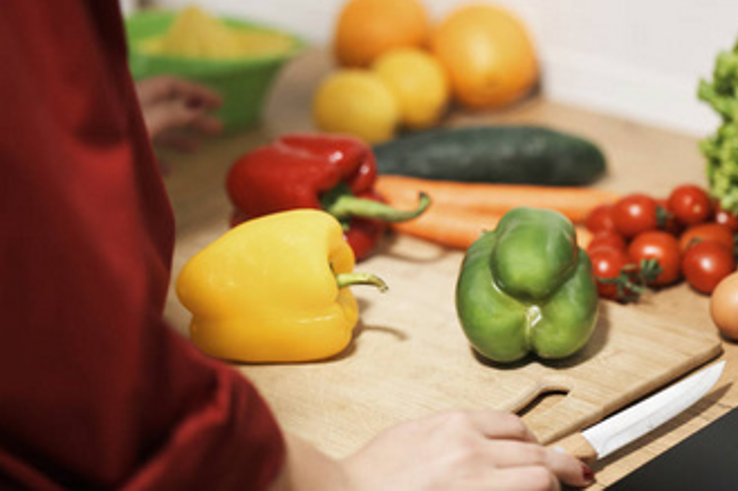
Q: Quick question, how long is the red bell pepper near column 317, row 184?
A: 0.14 m
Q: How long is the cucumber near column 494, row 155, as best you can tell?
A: 0.18 m
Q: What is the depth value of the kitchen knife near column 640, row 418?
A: 1.04 m
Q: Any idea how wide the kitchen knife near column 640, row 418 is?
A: 0.02 m
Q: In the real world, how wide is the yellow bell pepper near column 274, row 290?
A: 0.09 m
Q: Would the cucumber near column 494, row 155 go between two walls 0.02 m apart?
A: No
